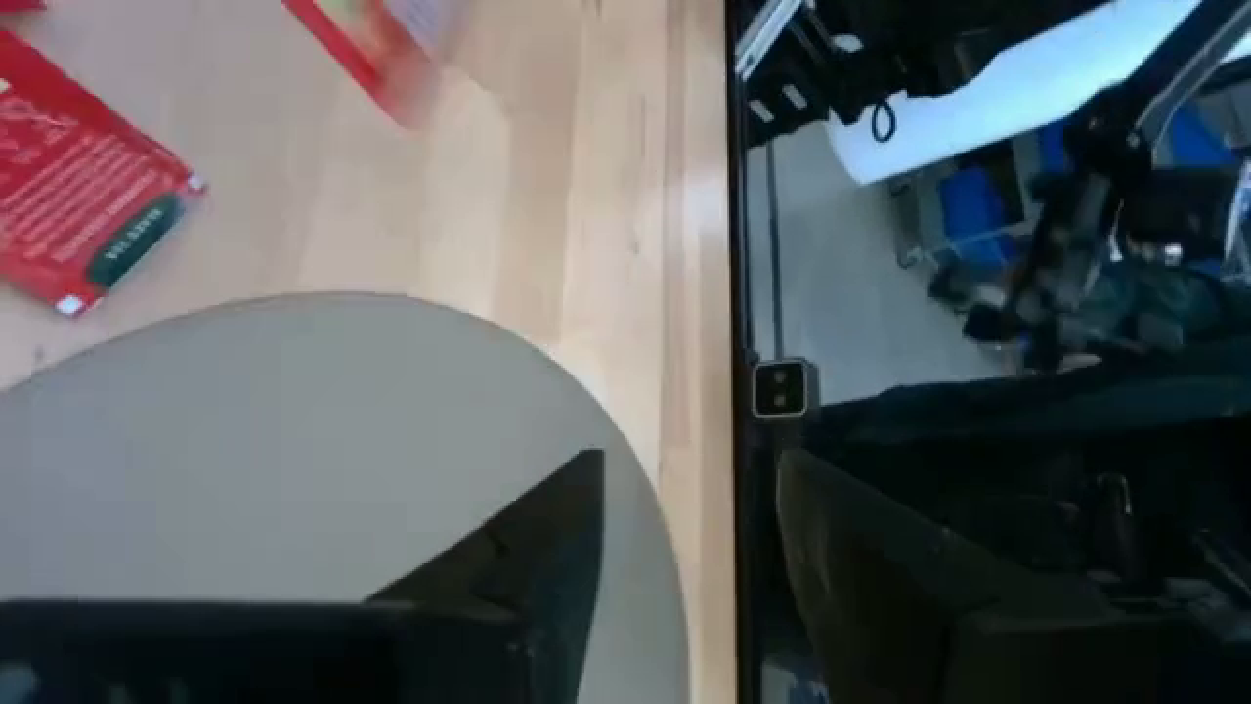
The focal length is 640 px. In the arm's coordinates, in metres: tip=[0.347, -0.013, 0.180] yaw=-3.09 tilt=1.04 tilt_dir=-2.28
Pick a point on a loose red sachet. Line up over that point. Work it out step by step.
Loose red sachet: pixel (88, 186)
Going straight down, the gripper lands at: (265, 520)
Error right in the picture ~ -0.071 m
Error up in the picture ~ 0.097 m
Picture right, in the arm's axes = (cos(yaw), sin(yaw)) = (cos(-3.09), sin(-3.09)) = (-0.999, -0.052)
Picture up, in the arm's axes = (-sin(yaw), cos(yaw)) = (0.052, -0.999)
Move = error right * picture right + error up * picture up = -0.071 * (-0.999, -0.052) + 0.097 * (0.052, -0.999) = (0.076, -0.093) m
Target = tip + move = (0.347, -0.013) + (0.076, -0.093) = (0.423, -0.106) m
Length of the move = sqrt(0.076**2 + (-0.093)**2) = 0.120 m
Lined up already (within 0.02 m)? 0.120 >= 0.02, so no
